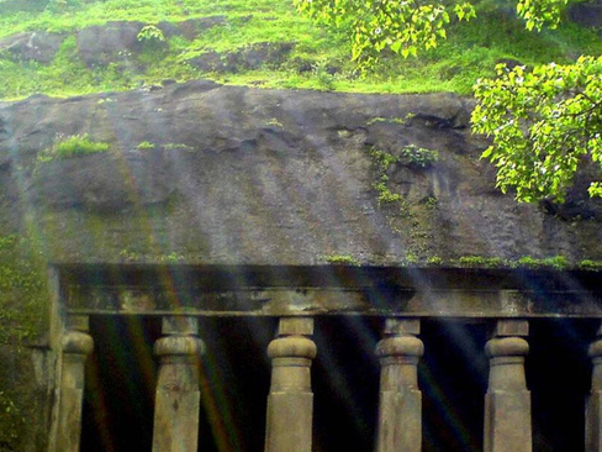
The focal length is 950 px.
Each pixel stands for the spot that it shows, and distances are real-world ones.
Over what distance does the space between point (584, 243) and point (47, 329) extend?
20.7ft

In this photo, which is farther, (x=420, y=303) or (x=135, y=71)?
(x=135, y=71)

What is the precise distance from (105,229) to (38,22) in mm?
5844

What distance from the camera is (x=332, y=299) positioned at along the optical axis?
11.4 m

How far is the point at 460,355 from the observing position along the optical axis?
14.0 m

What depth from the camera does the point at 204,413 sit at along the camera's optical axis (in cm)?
1413

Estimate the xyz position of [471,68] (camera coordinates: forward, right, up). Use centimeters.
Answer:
(1372, 249, 229)

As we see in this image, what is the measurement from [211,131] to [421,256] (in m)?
2.97

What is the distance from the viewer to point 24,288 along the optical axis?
420 inches

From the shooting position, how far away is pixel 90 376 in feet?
41.9

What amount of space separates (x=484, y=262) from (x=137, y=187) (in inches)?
163

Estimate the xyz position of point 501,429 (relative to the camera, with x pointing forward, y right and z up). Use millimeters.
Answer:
(11444, 2431, -2463)

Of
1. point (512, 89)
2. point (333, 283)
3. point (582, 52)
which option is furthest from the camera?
point (582, 52)

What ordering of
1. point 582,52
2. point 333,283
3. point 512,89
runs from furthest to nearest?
point 582,52
point 333,283
point 512,89

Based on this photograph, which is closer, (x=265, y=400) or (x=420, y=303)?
(x=420, y=303)

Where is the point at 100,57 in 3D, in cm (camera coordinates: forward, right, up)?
(1430, -296, 250)

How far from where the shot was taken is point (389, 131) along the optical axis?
12.0 m

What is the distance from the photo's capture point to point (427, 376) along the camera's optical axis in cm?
1488

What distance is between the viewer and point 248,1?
55.3 feet

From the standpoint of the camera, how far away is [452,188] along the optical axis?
1159 cm

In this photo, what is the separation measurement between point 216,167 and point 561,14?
6.59 metres

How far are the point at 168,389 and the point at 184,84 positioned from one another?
13.1 ft

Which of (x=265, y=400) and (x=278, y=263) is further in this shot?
(x=265, y=400)
